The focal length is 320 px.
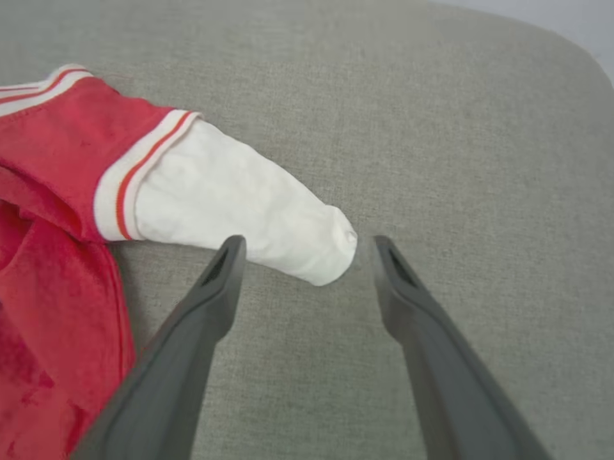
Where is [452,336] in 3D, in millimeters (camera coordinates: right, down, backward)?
(33, 24, -70)

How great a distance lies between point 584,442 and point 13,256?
12.01 inches

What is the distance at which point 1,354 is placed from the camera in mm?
141

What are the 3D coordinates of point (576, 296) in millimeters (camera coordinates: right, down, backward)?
(169, 41, -192)

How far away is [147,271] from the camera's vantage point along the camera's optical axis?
16.7 cm

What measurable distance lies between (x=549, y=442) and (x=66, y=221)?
27.2 cm

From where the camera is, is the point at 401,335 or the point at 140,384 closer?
the point at 140,384

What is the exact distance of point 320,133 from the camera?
20.6 cm

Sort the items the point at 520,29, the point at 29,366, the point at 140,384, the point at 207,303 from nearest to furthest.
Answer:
1. the point at 140,384
2. the point at 207,303
3. the point at 29,366
4. the point at 520,29

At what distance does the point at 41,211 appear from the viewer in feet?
0.457

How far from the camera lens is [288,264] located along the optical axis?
16.3 cm

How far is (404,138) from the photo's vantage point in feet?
0.698

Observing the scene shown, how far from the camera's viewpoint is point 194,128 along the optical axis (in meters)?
0.173

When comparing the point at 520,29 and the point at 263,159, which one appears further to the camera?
the point at 520,29

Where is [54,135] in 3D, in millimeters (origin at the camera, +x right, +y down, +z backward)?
(-131, -49, -156)

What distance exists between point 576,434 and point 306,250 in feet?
0.597

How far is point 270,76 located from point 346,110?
0.196 ft

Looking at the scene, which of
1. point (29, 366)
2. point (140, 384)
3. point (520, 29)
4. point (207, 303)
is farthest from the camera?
point (520, 29)

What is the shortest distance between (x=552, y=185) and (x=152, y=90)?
28.4cm

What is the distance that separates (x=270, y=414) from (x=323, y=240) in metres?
0.091

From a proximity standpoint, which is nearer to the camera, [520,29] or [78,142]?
[78,142]

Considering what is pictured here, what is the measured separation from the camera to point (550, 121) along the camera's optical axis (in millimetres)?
239

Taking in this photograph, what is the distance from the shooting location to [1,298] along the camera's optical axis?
0.125m
